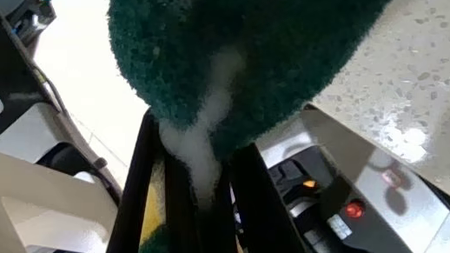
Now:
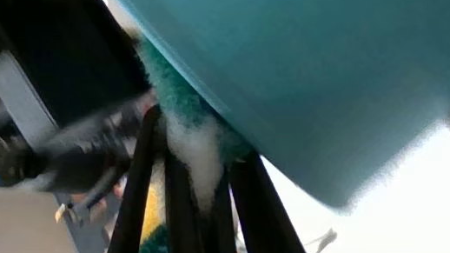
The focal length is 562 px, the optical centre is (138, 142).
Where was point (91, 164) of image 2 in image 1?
out of view
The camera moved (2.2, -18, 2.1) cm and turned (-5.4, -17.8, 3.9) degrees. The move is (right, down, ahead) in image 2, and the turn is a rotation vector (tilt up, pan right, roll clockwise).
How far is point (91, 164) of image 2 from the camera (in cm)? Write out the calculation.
Same point in image 1: out of view, so can't triangulate
Depth by eye ~ 58.1 cm
